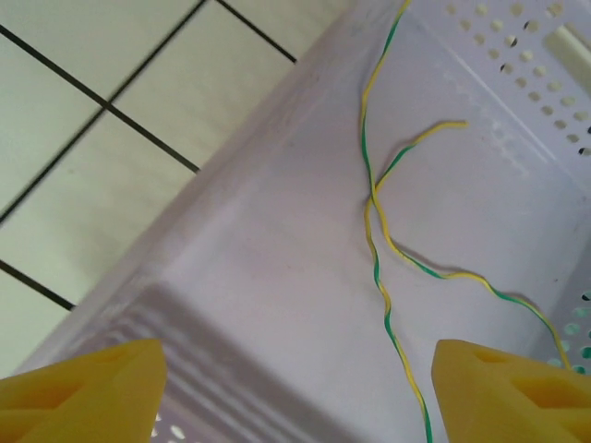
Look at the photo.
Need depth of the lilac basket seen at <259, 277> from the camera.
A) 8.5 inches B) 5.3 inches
A
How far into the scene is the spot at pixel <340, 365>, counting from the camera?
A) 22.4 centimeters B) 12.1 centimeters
A
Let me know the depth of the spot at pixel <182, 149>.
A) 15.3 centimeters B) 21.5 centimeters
B
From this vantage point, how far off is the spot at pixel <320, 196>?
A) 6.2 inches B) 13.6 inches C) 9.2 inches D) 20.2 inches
C
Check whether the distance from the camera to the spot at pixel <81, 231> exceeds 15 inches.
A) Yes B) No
B
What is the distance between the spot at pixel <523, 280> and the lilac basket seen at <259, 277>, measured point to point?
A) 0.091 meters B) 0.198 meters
B
